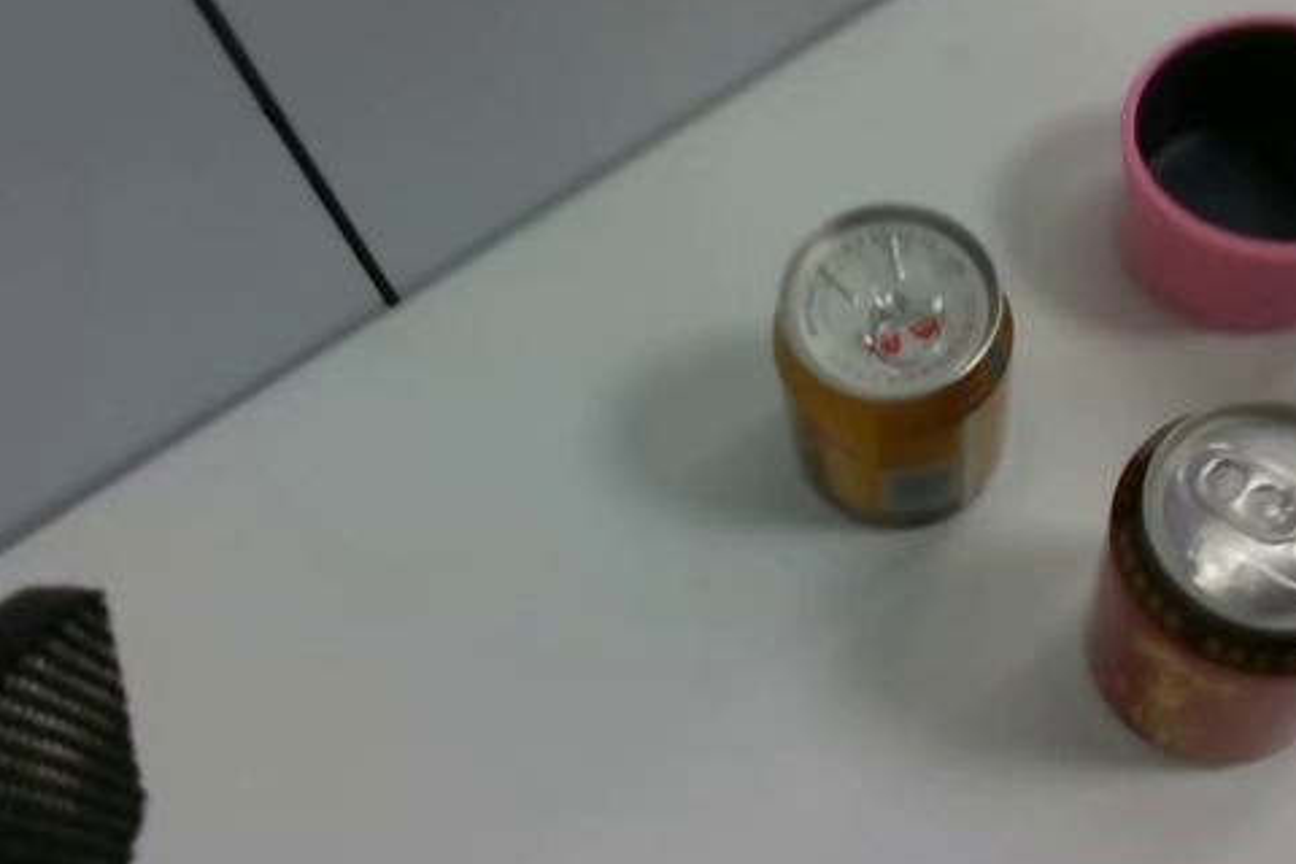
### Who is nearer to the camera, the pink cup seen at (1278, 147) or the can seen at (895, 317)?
the can

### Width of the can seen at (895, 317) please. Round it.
approximately 2 in

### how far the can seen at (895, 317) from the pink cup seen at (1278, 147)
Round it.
approximately 7 in

